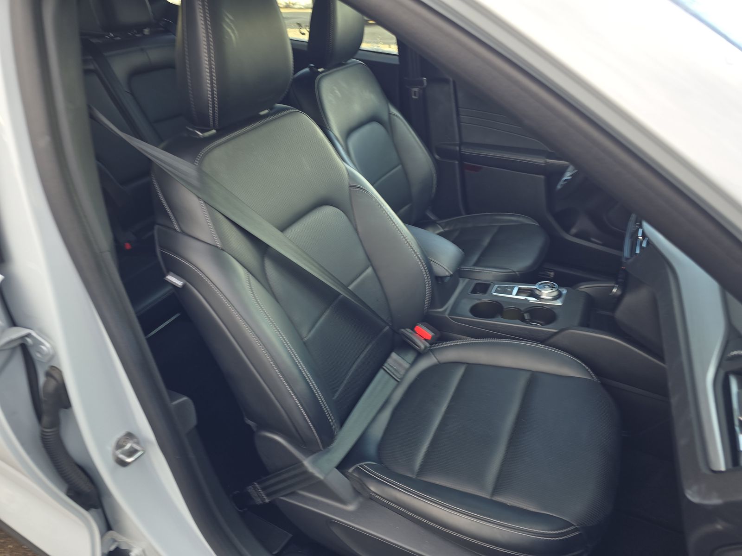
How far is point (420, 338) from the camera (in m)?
1.122
